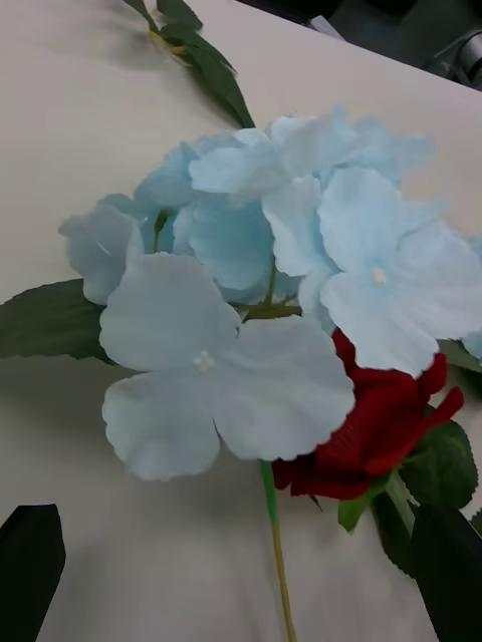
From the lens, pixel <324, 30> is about 211.0 cm away.
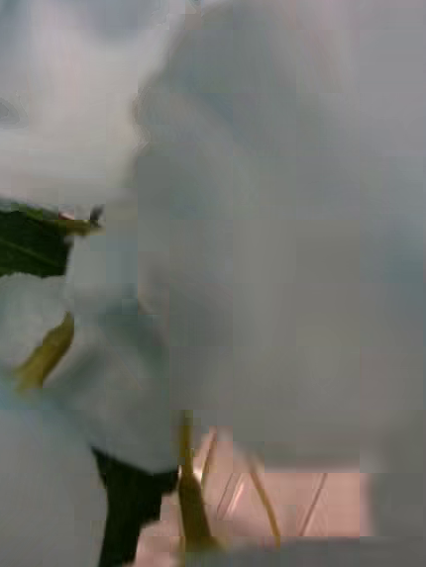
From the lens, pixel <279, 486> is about 22.9 cm away.
